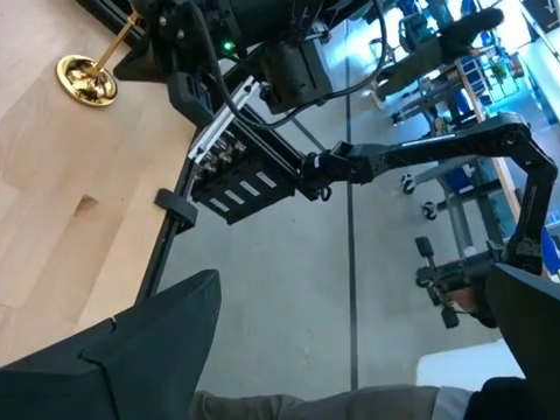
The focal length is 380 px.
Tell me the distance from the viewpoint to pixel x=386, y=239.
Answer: Depth: 3.239 meters.
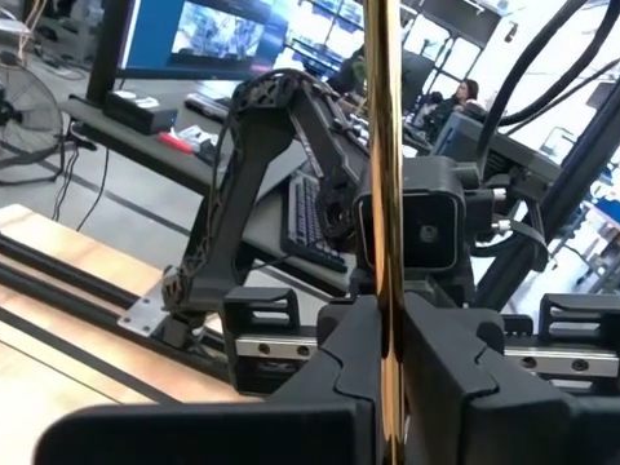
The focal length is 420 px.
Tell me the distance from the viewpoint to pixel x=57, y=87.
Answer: Depth: 3.524 meters.
